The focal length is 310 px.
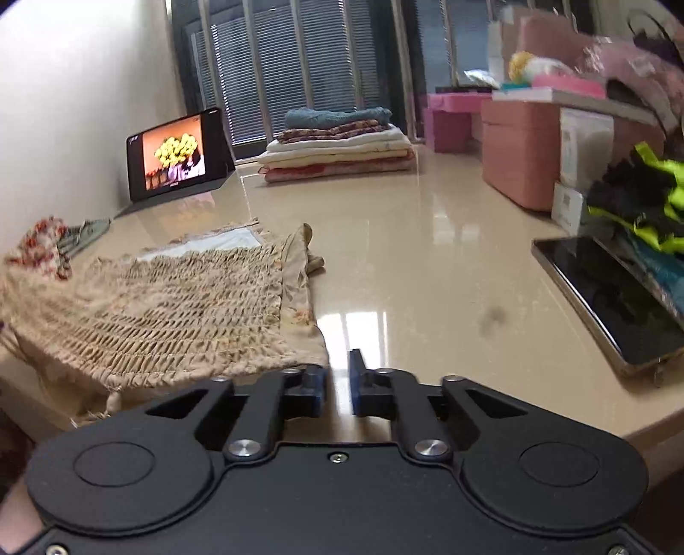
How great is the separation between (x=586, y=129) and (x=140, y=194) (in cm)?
92.3

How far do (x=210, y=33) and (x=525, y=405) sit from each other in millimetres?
1059

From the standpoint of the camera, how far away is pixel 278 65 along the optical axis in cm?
74.0

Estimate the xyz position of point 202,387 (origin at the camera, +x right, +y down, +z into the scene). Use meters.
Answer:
(-0.038, 0.031, 0.080)

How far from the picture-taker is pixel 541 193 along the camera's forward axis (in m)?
0.302

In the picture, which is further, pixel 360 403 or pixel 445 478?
pixel 360 403

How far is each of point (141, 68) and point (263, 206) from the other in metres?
0.807

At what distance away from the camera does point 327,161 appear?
54.0cm

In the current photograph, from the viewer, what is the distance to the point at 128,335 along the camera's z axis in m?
0.173

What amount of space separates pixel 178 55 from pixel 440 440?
1.142 meters

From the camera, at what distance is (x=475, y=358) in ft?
0.540

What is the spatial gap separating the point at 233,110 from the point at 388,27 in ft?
1.737

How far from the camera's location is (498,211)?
33.8 cm

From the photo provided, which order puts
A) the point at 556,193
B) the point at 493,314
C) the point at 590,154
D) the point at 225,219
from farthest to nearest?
1. the point at 225,219
2. the point at 556,193
3. the point at 590,154
4. the point at 493,314

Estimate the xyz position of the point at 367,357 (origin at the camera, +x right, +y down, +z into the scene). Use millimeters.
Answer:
(17, 47, 179)

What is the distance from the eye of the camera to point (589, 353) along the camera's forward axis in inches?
5.70

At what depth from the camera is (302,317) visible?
0.604 feet

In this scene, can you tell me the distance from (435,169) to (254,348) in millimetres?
487

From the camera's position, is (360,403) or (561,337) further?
(561,337)

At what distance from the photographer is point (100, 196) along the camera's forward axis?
25.31 inches

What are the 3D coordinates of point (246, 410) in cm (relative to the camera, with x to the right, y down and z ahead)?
(-2.2, 3.2, 6.9)

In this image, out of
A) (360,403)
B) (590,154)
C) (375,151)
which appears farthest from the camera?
(375,151)

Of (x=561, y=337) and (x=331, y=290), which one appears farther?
(x=331, y=290)
